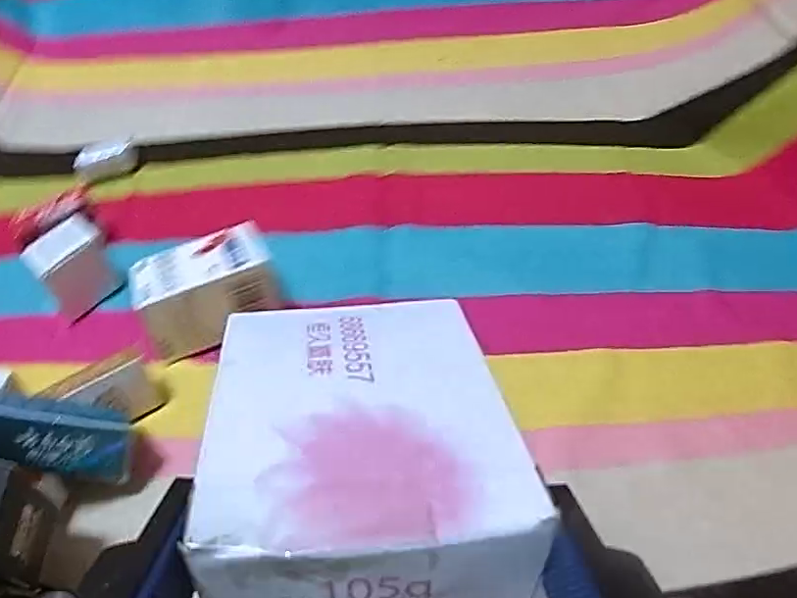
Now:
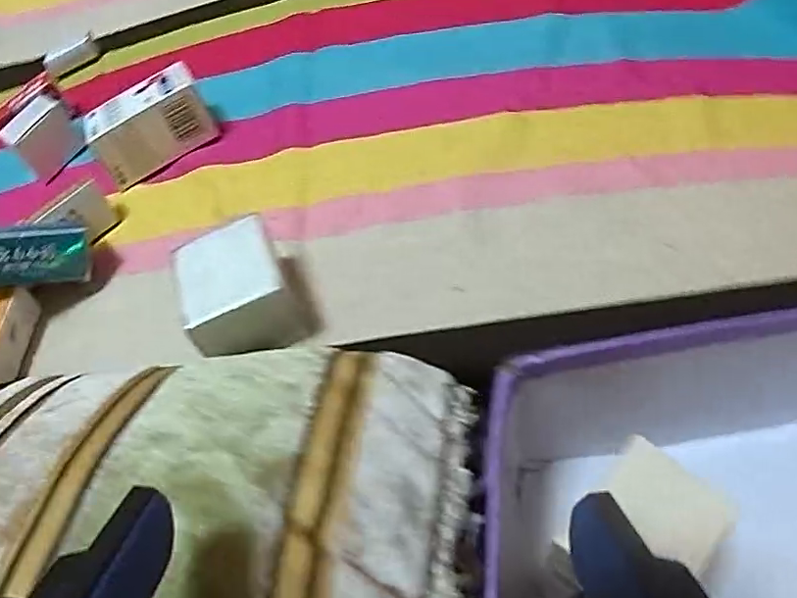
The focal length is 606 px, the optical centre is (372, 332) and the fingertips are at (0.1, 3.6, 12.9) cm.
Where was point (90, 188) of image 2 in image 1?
[135, 365]
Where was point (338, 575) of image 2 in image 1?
out of view
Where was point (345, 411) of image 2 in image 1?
out of view
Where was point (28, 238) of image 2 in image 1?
[63, 426]
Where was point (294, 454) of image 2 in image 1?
out of view
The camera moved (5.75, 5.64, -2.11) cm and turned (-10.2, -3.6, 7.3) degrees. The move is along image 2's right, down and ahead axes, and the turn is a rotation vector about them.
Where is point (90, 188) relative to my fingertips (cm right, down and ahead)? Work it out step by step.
Match in image 1: (135, 365)
Lens distortion: too large to triangulate
Depth by eye ≈ 28.6 cm
Right of the camera ≈ -14.8 cm
Down from the camera ≈ -7.5 cm
From the fingertips = (right, down, depth) - fingertips = (-14.8, -7.5, 28.6) - (0.1, 3.6, 12.9) = (-14.9, -11.1, 15.7) cm
Would the fingertips close on that exact spot? no
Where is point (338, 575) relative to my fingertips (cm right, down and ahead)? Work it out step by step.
Match in image 1: out of view, so can't triangulate
Depth by eye ≈ 13.5 cm
Right of the camera ≈ -0.8 cm
Down from the camera ≈ 5.8 cm
From the fingertips = (right, down, depth) - fingertips = (-0.8, 5.8, 13.5) - (0.1, 3.6, 12.9) = (-0.9, 2.2, 0.6) cm
Would the fingertips close on that exact spot? no
